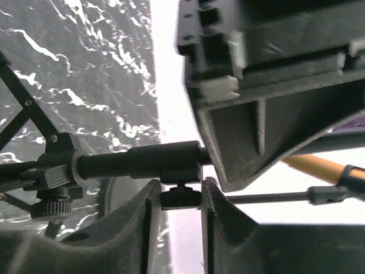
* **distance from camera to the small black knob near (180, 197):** 0.144 m
